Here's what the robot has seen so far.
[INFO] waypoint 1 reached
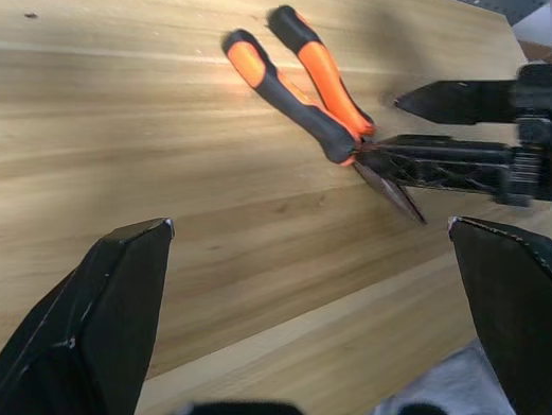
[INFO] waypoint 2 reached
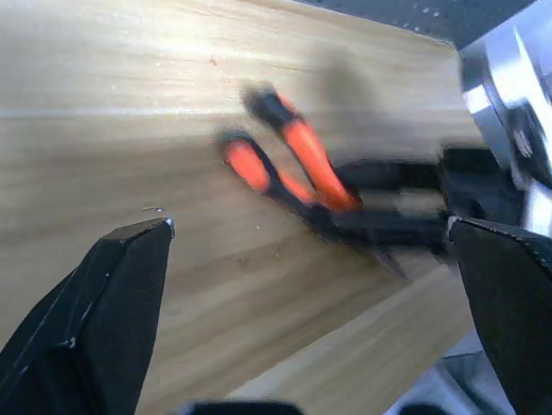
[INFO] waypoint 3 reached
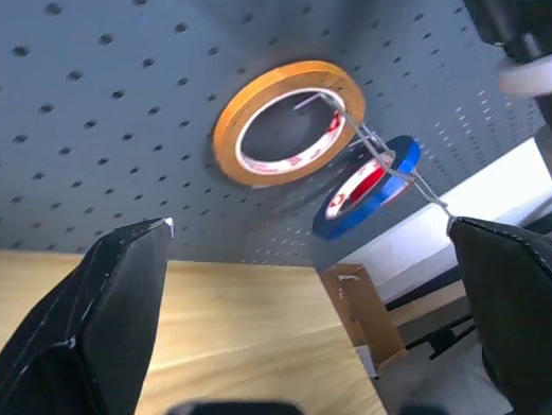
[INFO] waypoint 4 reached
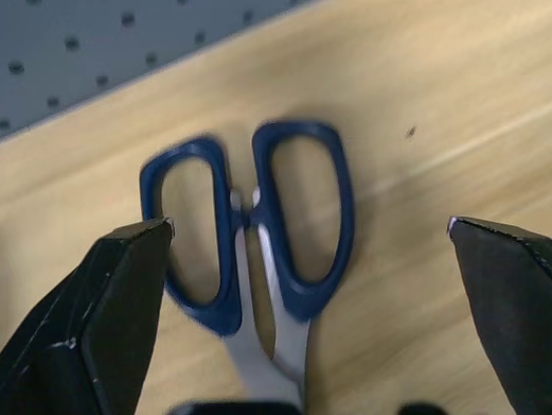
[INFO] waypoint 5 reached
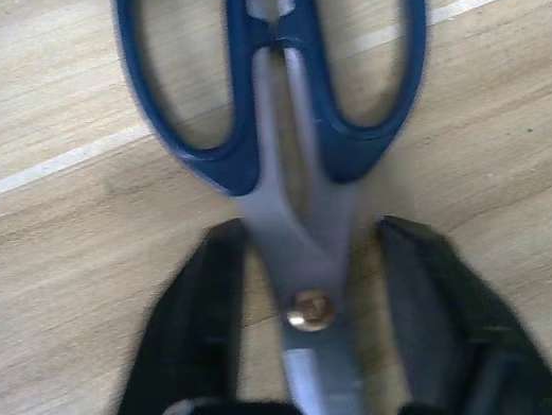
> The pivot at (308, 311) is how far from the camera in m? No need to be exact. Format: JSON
{"answer_m": 0.10}
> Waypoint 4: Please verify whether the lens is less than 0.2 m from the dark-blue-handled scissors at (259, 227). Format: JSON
{"answer": true}
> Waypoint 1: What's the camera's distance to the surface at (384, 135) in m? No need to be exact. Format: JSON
{"answer_m": 0.28}
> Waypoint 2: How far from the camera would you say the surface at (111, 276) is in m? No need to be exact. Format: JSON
{"answer_m": 0.07}
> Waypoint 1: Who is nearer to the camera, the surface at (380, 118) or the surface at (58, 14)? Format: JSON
{"answer": "surface at (58, 14)"}
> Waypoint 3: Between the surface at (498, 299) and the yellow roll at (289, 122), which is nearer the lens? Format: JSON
{"answer": "surface at (498, 299)"}
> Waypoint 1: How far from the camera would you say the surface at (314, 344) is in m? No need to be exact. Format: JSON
{"answer_m": 0.20}
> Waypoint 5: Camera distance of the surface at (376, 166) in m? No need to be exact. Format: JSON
{"answer_m": 0.11}
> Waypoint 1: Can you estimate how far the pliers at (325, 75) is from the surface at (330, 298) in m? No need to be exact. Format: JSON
{"answer_m": 0.13}
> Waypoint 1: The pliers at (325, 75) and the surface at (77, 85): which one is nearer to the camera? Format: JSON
{"answer": "surface at (77, 85)"}
